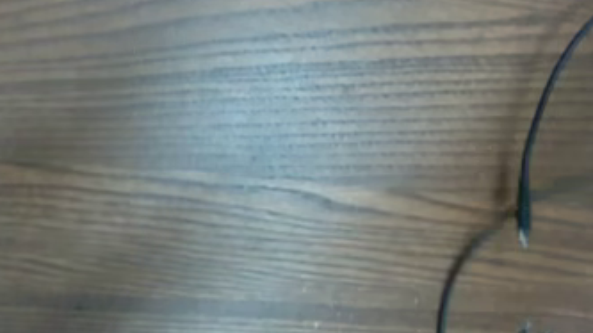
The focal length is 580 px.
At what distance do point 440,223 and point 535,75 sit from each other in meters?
0.114

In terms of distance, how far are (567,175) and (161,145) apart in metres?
0.262

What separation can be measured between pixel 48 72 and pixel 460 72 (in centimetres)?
24.8

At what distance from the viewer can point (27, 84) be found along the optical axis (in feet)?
1.015

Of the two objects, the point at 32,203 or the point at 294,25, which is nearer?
the point at 32,203

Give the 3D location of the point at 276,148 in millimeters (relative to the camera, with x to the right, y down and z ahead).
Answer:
(-12, -11, 345)

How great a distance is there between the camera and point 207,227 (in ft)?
1.104

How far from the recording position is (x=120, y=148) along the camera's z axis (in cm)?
32.3

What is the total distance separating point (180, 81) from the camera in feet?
1.083

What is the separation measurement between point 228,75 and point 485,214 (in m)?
0.185

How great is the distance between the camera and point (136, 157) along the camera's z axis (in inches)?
12.80

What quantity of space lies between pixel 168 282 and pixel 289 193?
0.088 metres

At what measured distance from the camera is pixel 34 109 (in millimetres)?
311

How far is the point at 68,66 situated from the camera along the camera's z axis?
12.39 inches

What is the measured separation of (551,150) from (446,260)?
0.101 m

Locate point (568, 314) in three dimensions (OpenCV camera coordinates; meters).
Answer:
(0.177, 0.097, 0.396)

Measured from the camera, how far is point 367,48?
0.357 metres

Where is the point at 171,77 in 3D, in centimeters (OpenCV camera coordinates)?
(-7.2, -5.1, 32.9)

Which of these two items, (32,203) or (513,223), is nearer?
(32,203)

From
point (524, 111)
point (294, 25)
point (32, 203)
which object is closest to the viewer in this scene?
point (32, 203)

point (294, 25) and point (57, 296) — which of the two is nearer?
point (57, 296)

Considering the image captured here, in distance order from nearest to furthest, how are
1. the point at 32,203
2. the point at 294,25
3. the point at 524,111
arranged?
the point at 32,203 < the point at 294,25 < the point at 524,111

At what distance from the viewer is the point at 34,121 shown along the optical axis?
0.311 metres
